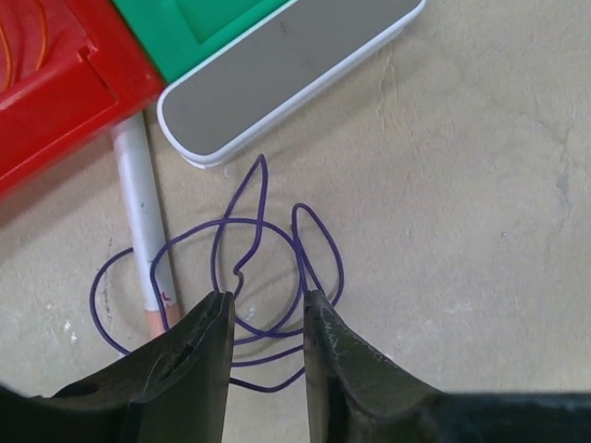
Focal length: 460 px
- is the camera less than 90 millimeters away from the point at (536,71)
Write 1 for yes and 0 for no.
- 0
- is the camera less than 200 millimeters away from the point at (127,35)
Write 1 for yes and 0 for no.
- 1
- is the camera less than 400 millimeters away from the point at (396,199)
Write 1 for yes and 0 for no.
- 1
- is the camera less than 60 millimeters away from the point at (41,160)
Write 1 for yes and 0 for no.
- 0
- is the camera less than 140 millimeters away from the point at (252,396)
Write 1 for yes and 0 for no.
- 0
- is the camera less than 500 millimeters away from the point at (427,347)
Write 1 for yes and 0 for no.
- 1
